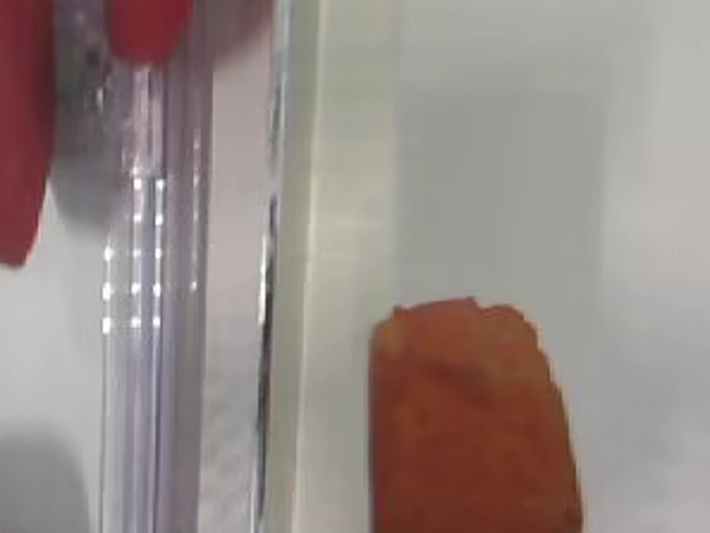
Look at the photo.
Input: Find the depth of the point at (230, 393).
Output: About 27.4 cm.
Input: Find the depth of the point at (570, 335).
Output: About 28.1 cm.
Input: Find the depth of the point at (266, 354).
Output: About 27.3 cm.
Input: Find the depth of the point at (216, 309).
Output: About 27.2 cm.
